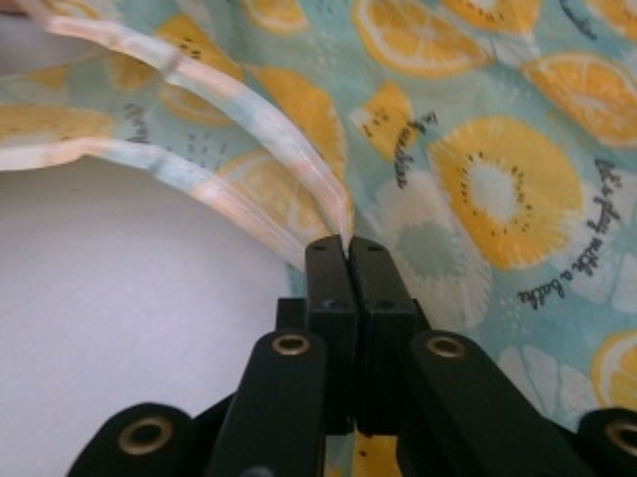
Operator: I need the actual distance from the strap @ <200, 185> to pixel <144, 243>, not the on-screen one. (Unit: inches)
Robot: 1.7 inches
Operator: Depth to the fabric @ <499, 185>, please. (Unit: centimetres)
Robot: 12.8 centimetres
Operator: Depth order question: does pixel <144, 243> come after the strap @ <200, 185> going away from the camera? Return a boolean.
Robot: true
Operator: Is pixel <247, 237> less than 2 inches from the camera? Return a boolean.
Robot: false
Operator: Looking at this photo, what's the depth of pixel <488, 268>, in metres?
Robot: 0.115 metres
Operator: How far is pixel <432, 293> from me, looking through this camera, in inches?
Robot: 4.6 inches
